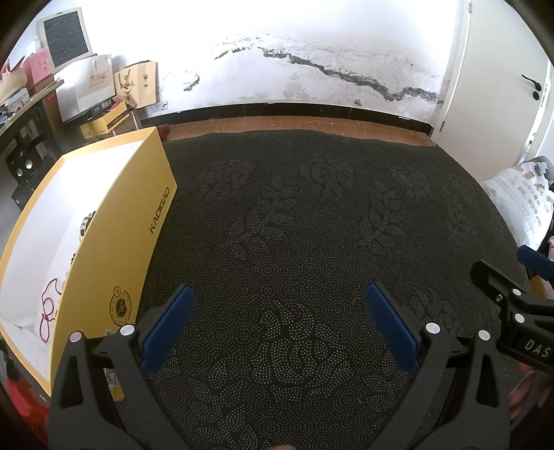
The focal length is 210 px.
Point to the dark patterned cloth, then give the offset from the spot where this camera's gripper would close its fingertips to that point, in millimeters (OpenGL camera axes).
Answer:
(311, 225), offset (42, 33, -129)

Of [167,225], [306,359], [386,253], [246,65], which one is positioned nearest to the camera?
[306,359]

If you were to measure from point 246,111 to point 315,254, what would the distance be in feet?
4.787

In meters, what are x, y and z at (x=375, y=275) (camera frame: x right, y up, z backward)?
(0.110, -0.057, -0.217)

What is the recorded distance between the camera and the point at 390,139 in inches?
50.58

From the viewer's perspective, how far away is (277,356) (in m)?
0.167

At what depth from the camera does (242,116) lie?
1414mm

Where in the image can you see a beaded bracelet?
[86,221]

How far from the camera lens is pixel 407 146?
40.1cm

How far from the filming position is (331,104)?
1.352 m

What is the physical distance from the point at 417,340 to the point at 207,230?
9.58 inches

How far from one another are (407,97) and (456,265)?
1654mm

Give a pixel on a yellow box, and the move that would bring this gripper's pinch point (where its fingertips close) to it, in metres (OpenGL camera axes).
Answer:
(138, 221), offset (-0.150, 0.038, -0.064)

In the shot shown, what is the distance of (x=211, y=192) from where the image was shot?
0.967 feet

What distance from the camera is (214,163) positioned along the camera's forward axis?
338 mm

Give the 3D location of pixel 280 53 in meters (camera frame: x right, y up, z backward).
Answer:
(0.016, 1.115, -1.054)

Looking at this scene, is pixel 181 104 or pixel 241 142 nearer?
pixel 241 142

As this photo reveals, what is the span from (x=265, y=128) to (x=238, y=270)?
126.8 centimetres

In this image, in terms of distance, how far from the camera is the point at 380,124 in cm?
143.1

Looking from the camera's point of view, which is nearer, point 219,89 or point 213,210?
point 213,210
